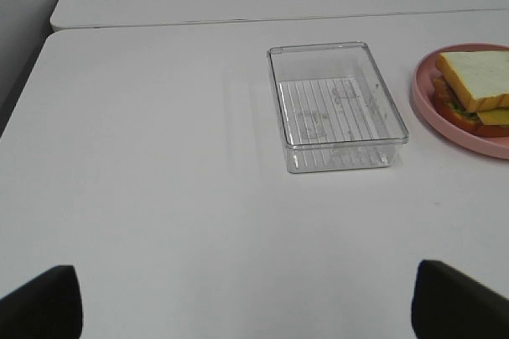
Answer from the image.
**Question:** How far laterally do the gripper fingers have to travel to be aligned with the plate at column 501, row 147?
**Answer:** 28.4 cm right.

